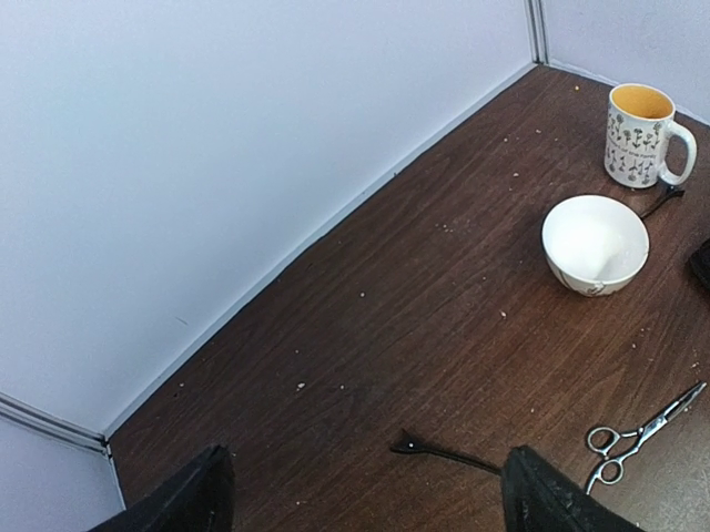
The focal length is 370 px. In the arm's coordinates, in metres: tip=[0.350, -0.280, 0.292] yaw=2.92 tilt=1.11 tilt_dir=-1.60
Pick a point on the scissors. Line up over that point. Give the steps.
Scissors: pixel (612, 464)
Going straight down, the gripper lands at: (472, 500)
Gap right in the picture ≈ 0.138 m
Gap up in the picture ≈ 0.010 m
Picture right, in the arm's axes = (cos(yaw), sin(yaw)) = (cos(2.92), sin(2.92)) = (-0.976, 0.220)
Picture up, in the arm's axes = (-sin(yaw), cos(yaw)) = (-0.220, -0.976)
Move = gap right × picture right + gap up × picture up = 0.138 × (-0.976, 0.220) + 0.010 × (-0.220, -0.976) = (-0.137, 0.021) m
Goal = tip + move = (0.350, -0.280) + (-0.137, 0.021) = (0.213, -0.259) m
Distance to move = √((-0.137)² + 0.021²) = 0.139 m
Lined up before the move (within 0.02 m)? 0.139 ≥ 0.02, so no
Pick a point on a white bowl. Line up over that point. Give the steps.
White bowl: pixel (595, 238)
Going straight down, the gripper lands at: (472, 500)
Gap right in the picture ≈ 0.181 m
Gap up in the picture ≈ 0.244 m
Picture right, in the arm's axes = (cos(yaw), sin(yaw)) = (cos(2.92), sin(2.92)) = (-0.976, 0.220)
Picture up, in the arm's axes = (-sin(yaw), cos(yaw)) = (-0.220, -0.976)
Move = gap right × picture right + gap up × picture up = 0.181 × (-0.976, 0.220) + 0.244 × (-0.220, -0.976) = (-0.230, -0.198) m
Goal = tip + move = (0.350, -0.280) + (-0.230, -0.198) = (0.120, -0.478) m
Distance to move = √((-0.230)² + (-0.198)²) = 0.303 m
Lined up before the move (within 0.02 m)? 0.303 ≥ 0.02, so no
